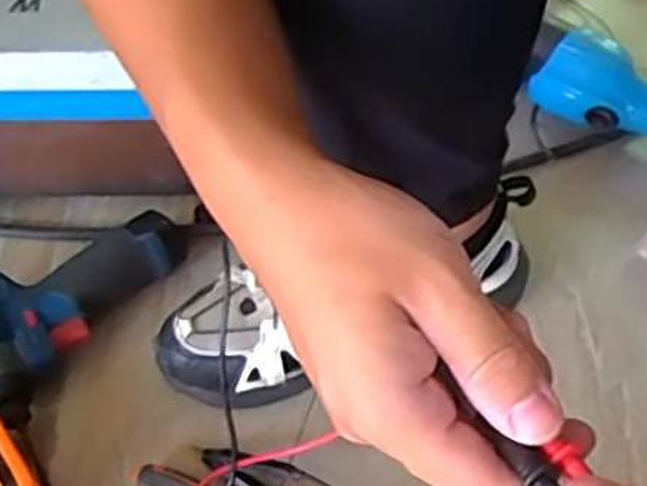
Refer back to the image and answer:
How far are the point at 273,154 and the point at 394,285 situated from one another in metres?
0.062

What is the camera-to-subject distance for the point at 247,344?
1.914 ft

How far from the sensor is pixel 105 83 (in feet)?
2.161

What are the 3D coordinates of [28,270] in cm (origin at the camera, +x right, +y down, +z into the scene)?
(-25.0, 2.4, 73.4)

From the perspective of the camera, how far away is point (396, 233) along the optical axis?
0.268 m

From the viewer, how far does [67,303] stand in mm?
634

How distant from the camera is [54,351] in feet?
2.004

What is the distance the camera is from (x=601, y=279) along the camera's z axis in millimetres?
678

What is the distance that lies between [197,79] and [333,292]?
9.5 cm

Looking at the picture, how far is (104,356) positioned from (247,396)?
0.427 feet

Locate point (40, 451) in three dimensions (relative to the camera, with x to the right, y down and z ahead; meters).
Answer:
(-0.197, 0.146, 0.594)

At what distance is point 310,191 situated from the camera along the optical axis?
0.913ft

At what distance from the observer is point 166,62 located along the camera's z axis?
0.309 meters

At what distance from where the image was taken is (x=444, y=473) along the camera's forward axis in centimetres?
26.1

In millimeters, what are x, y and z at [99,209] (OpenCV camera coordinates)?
(-195, -28, 759)

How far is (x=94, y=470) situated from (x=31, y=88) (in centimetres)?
29.1
